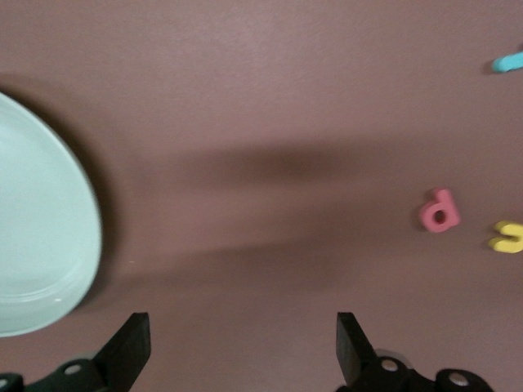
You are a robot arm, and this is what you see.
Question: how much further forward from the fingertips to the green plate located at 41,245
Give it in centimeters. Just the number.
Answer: 8.6

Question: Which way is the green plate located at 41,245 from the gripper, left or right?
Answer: left

